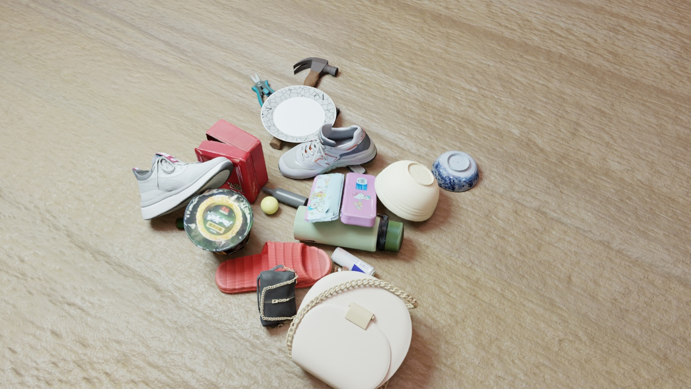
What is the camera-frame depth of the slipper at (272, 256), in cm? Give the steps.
Edge pixels: (215, 271), (331, 262)
Physical size across the view ≈ 24.3 cm
Size in the image = √((331 - 215)² + (271 - 262)²) = 116 px
Focal length ≈ 500 px
Depth = focal length · physical size / size in the image = 500 · 24.3 / 116 = 104.7 cm
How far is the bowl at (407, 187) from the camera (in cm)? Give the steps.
Edge pixels: (375, 190), (439, 190)
Physical size across the view ≈ 14.2 cm
Size in the image = 439 - 375 = 64 px
Depth = focal length · physical size / size in the image = 500 · 14.2 / 64 = 110.9 cm
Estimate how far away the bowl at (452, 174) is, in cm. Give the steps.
Edge pixels: (431, 171), (478, 171)
Physical size across the view ≈ 11.1 cm
Size in the image = 478 - 431 = 47 px
Depth = focal length · physical size / size in the image = 500 · 11.1 / 47 = 118.1 cm
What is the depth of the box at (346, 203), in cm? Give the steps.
Edge pixels: (308, 200), (376, 199)
Physical size across the view ≈ 14.9 cm
Size in the image = √((376 - 308)² + (200 - 199)²) = 68 px
Depth = focal length · physical size / size in the image = 500 · 14.9 / 68 = 109.6 cm
